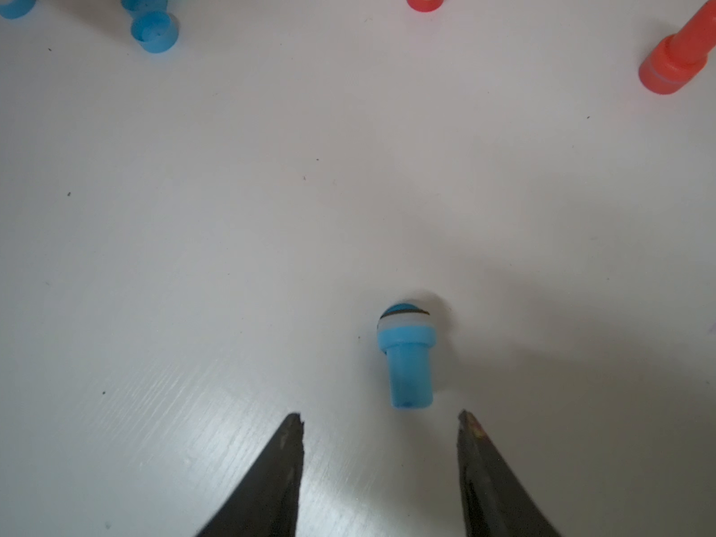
Q: Give me the direct distance from the uncapped blue stamp @ (406, 355) to the surface at (61, 304). Round it.
A: 18 cm
Q: How far does the uncapped blue stamp @ (406, 355) lie from the point of view of this shot? Round it.
A: 13 cm
Q: From this vantage point, how far off is the surface at (61, 304)? Round it.
A: 17 cm
Q: Please identify which of the surface at (38, 159) and the surface at (689, 483) is nearest the camera.
A: the surface at (689, 483)
Q: Would the surface at (27, 100) be farther from the viewpoint than the surface at (677, 104)?
A: yes
Q: What is the direct line distance between the surface at (38, 159) and the surface at (448, 159)? Round it.
A: 24 cm
Q: How far off is the surface at (424, 59) from whoever took this picture? Round it.
A: 19 cm
Q: Report the depth value at the surface at (448, 159). Round it.
A: 17 cm
